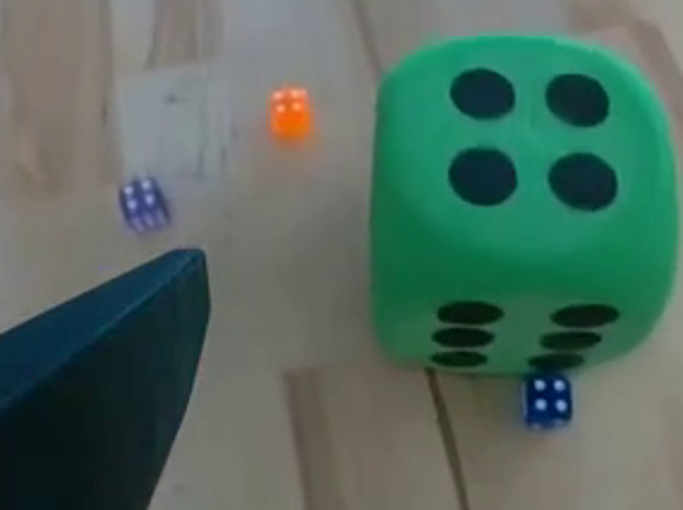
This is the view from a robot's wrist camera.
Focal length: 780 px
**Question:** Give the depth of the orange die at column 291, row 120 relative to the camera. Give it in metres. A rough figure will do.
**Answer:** 0.28 metres

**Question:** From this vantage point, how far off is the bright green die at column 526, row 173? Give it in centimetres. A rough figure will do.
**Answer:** 19 centimetres

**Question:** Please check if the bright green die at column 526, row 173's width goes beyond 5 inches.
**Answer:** no

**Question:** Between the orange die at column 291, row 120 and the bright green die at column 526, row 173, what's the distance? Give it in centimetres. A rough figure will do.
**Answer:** 12 centimetres

